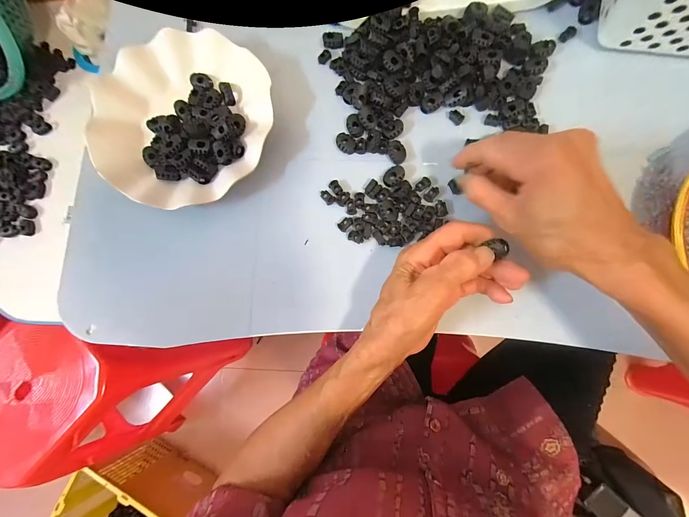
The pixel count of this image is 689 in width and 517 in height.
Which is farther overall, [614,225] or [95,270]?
[95,270]

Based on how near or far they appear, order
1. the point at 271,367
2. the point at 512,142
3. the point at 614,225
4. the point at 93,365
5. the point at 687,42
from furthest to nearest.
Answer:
the point at 271,367
the point at 93,365
the point at 687,42
the point at 512,142
the point at 614,225

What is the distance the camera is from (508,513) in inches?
9.37

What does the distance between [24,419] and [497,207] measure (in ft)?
2.914

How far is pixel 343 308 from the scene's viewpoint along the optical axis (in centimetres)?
30.3

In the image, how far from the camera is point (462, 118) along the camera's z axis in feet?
0.942

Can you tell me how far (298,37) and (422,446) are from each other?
46.0 cm

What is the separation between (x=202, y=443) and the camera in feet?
3.427

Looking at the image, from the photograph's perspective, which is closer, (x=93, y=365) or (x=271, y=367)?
(x=93, y=365)

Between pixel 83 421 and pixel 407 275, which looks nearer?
pixel 407 275

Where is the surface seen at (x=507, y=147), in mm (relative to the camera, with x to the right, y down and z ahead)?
(109, -74, 197)

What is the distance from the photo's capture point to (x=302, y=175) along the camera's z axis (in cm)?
30.4

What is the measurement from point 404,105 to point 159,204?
257mm

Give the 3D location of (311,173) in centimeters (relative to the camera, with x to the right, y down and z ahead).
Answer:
(-3.5, -8.9, 30.6)

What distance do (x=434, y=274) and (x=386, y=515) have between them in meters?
0.175

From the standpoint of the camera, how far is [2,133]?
400mm

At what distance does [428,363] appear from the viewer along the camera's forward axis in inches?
17.86

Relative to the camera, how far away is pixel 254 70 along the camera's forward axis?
0.294 m

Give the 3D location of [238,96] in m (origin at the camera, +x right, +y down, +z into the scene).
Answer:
(-0.109, -0.167, 0.303)

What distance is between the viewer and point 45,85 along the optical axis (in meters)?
0.401

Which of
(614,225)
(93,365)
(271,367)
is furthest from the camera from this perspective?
(271,367)

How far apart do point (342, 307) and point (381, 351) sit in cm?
8.8

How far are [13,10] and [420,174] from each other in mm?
517
